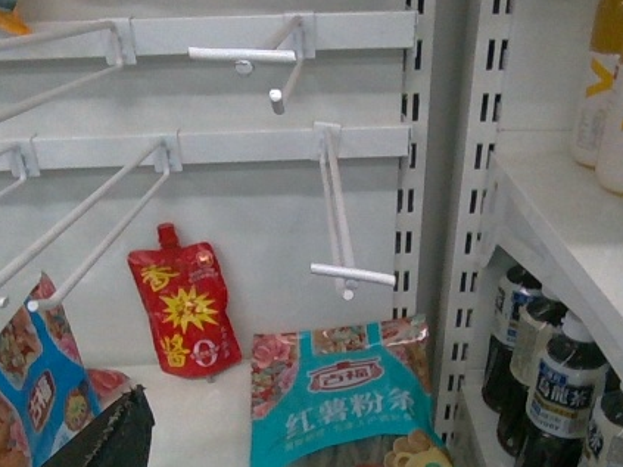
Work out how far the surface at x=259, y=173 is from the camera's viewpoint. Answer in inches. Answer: approximately 23 in
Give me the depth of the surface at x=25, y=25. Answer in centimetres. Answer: approximately 48 cm
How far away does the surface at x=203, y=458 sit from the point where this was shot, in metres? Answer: approximately 0.55 m
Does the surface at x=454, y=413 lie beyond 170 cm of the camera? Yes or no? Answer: no
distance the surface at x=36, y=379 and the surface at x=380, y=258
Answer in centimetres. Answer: approximately 37 cm
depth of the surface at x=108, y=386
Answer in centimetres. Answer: approximately 61 cm
